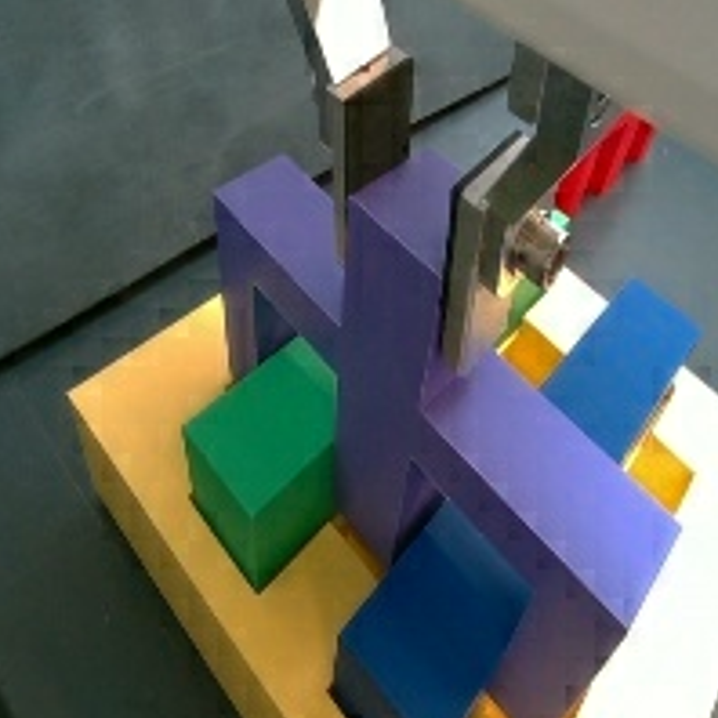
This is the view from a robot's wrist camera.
> What's the depth to the spot at (382, 672), in inches? Format: JSON
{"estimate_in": 6.0}
> What's the camera's distance to the spot at (197, 335), in inches? Format: JSON
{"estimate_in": 9.7}
> Report the depth value at the spot at (422, 299). [inches] Format: JSON
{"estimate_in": 5.2}
> Where along the depth axis is the spot at (41, 48), counting from the camera, in inches? Format: JSON
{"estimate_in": 11.7}
> How far are the spot at (549, 252) and the spot at (382, 672) from each other, in inches? Format: JSON
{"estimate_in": 3.7}
> Compare the depth of the spot at (549, 252) and the spot at (433, 168); which is closer to the camera? Format: JSON
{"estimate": "spot at (549, 252)"}
> Estimate depth: the spot at (389, 407). [inches] Format: JSON
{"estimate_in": 6.2}
